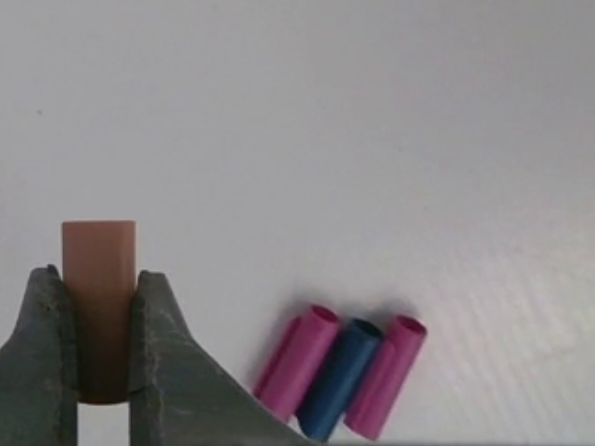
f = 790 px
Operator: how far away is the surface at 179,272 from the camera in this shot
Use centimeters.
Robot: Estimated at 24.9 centimeters.
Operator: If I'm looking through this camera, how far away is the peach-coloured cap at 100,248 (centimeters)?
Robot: 12.5 centimeters, roughly.
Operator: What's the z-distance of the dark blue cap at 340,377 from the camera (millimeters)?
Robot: 255 millimeters from the camera.
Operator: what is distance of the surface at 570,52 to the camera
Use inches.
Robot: 9.1 inches.
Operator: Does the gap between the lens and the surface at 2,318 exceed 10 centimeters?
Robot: yep
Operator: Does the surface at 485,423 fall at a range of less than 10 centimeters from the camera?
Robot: nope
